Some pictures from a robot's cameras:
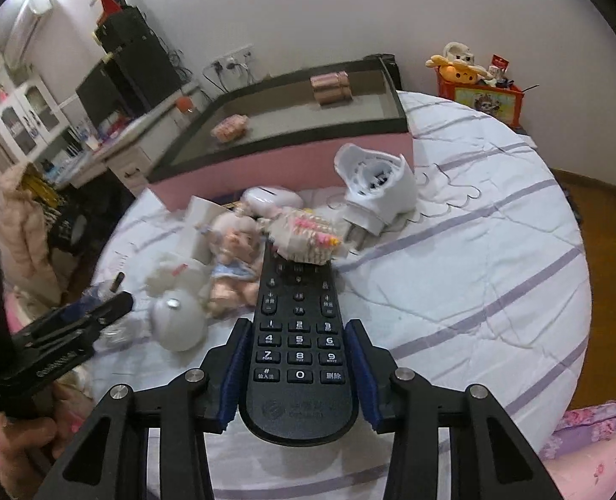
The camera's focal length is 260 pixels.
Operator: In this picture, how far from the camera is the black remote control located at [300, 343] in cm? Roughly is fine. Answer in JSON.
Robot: {"answer_cm": 11}
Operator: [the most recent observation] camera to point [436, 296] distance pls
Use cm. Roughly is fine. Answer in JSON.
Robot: {"answer_cm": 14}
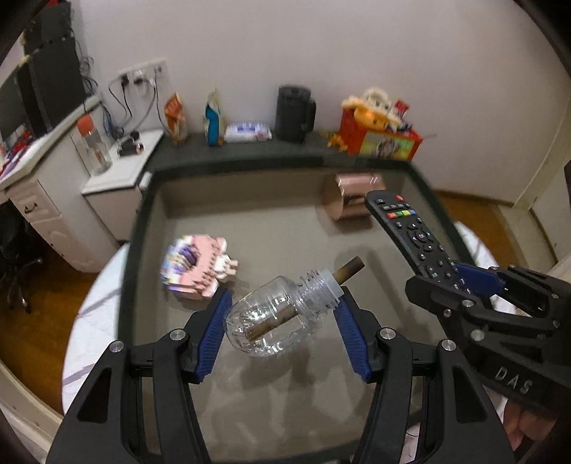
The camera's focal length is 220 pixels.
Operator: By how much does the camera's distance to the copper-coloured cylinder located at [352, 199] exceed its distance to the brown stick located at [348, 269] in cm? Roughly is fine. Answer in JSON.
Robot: {"answer_cm": 8}
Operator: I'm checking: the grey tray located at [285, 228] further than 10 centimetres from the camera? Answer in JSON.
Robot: {"answer": true}
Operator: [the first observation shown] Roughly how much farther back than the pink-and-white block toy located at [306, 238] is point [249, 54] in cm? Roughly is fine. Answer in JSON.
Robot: {"answer_cm": 80}
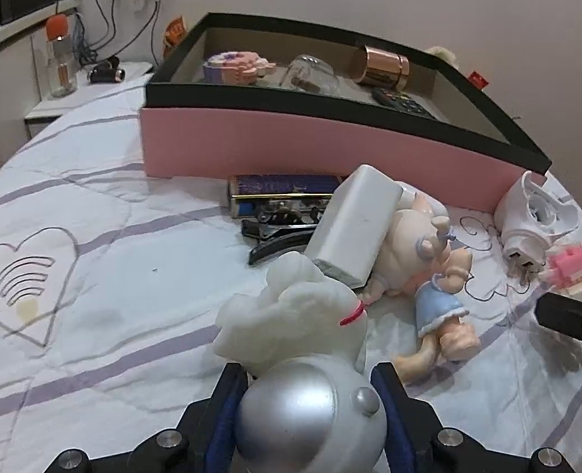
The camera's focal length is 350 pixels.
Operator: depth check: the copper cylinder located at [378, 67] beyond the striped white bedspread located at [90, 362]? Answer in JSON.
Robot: {"answer": true}
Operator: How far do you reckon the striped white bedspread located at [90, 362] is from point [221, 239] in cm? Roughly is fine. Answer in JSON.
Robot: {"answer_cm": 9}
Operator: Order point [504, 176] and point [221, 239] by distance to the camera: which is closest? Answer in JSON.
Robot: {"answer": "point [221, 239]"}
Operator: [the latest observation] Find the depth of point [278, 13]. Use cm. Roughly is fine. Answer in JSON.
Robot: {"answer_cm": 96}
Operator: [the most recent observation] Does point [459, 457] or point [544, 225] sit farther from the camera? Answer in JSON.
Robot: {"answer": "point [544, 225]"}
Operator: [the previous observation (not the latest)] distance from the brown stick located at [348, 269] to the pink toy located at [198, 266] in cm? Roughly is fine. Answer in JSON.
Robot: {"answer_cm": 11}
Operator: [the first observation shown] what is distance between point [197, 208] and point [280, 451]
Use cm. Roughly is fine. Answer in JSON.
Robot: {"answer_cm": 18}
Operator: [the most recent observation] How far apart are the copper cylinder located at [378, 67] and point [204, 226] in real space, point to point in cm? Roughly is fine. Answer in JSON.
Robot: {"answer_cm": 28}
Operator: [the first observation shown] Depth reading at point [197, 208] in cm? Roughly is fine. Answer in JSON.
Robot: {"answer_cm": 19}
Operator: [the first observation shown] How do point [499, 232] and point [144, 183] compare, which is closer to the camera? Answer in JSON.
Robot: {"answer": "point [499, 232]"}
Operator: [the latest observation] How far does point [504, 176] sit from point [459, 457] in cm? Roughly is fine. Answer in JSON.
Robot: {"answer_cm": 21}
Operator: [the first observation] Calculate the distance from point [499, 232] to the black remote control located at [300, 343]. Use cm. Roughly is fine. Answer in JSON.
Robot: {"answer_cm": 16}
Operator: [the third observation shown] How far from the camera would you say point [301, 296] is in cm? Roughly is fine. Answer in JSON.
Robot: {"answer_cm": 9}
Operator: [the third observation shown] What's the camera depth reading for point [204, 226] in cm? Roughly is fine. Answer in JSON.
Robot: {"answer_cm": 17}
